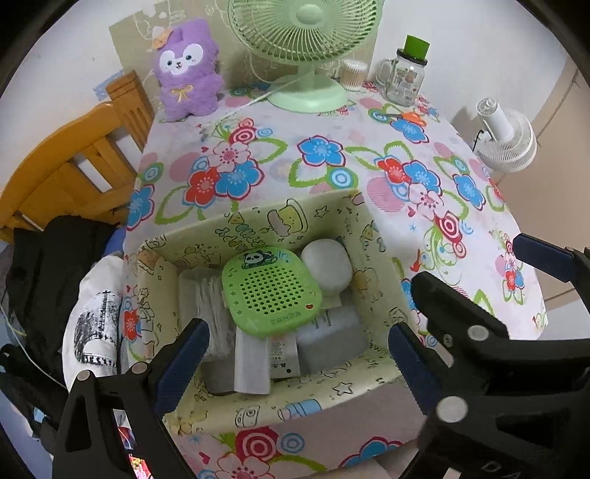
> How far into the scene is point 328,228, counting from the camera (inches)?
Roughly 8.6 in from the viewpoint.
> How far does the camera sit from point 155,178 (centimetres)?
It's 30.7 cm away.
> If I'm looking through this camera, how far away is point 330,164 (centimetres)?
Around 31.8 cm.
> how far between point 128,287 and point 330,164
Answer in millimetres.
Best guess: 339 mm.
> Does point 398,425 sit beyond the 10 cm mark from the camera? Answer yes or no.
Yes.
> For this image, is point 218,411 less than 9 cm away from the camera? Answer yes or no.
No.
